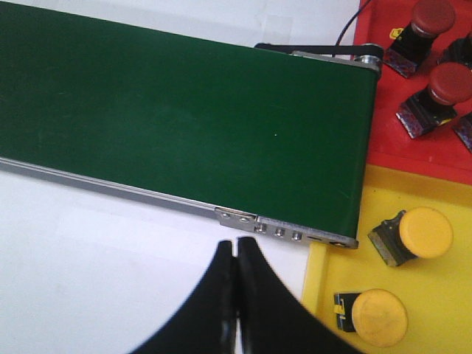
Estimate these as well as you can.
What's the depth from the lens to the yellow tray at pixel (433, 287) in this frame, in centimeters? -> 32.7
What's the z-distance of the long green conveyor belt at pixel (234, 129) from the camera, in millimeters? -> 307
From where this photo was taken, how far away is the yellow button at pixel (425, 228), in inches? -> 10.6
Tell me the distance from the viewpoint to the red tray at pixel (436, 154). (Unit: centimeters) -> 36.3
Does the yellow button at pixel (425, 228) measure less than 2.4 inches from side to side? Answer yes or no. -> yes
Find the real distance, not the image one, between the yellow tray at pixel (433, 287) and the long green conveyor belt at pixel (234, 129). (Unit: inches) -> 8.9
